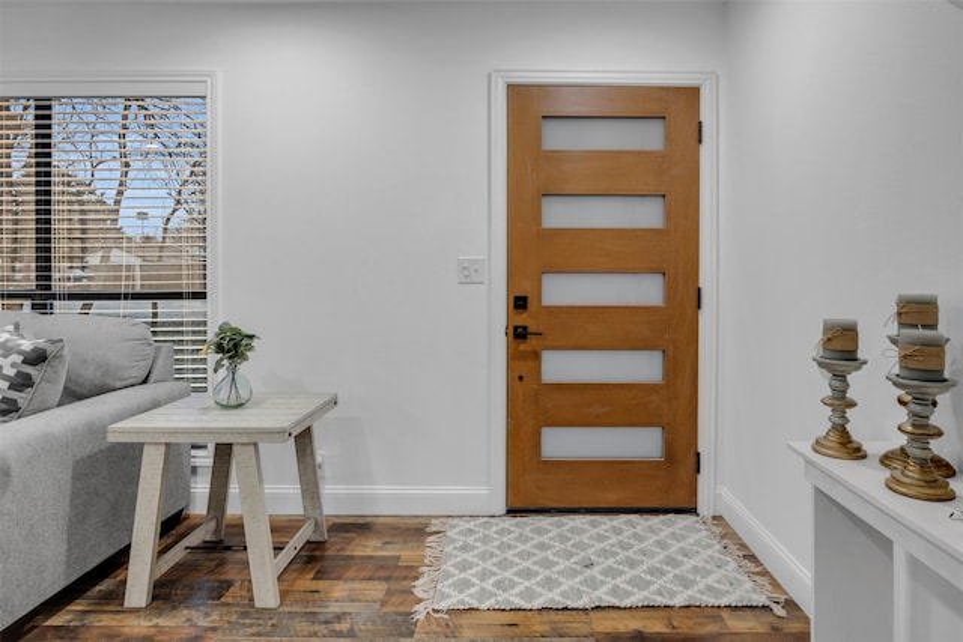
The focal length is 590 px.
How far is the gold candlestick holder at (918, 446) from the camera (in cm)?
117.5
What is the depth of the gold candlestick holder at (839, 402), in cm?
143.8
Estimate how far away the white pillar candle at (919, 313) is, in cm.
126.9
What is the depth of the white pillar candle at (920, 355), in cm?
118.0
